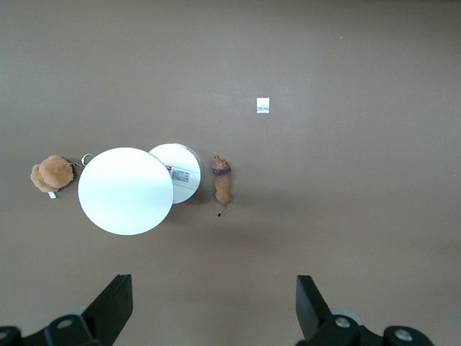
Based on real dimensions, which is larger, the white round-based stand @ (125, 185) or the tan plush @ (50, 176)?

the white round-based stand

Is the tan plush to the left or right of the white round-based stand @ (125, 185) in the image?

left

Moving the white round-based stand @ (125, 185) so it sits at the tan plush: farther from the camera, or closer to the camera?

farther

